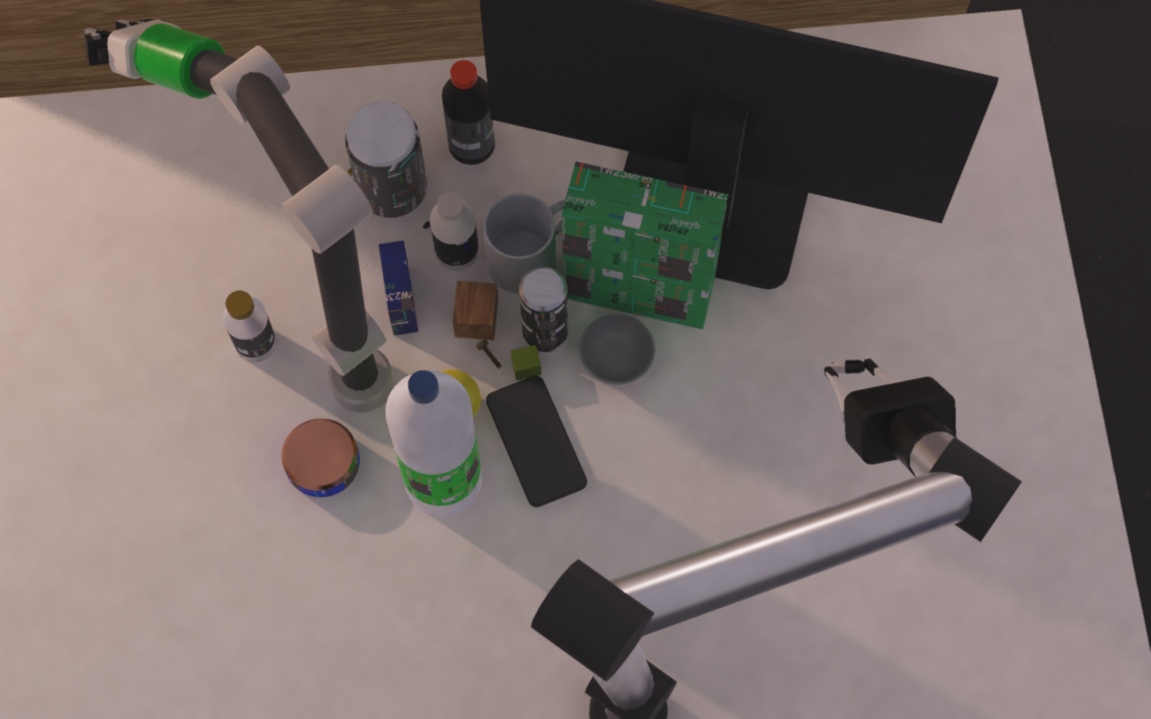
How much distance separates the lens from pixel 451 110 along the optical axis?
229.2 centimetres

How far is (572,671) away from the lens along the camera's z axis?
86.24 inches

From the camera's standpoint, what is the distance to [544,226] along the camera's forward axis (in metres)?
2.332

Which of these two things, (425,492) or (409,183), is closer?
(425,492)

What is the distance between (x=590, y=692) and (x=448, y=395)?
1.088 feet

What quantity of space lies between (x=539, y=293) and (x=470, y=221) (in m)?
0.135

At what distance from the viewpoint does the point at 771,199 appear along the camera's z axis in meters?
2.380

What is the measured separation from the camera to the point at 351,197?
178.0cm

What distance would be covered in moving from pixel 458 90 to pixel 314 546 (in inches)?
21.18

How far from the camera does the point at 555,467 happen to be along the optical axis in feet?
7.430

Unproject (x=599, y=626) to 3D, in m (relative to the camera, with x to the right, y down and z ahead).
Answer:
(0.018, 0.198, 1.484)

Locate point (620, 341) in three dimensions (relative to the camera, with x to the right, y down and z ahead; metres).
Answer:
(0.051, -0.021, 2.323)

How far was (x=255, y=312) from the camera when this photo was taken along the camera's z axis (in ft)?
7.322

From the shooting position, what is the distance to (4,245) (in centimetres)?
237.3

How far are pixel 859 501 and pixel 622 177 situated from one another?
0.596 meters

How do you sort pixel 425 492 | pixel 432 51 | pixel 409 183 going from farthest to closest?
pixel 432 51
pixel 409 183
pixel 425 492

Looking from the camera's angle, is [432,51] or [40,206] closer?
[40,206]

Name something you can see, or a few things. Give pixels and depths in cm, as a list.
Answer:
- box (398,288): 227.5 cm
- plug (848,366): 199.8 cm
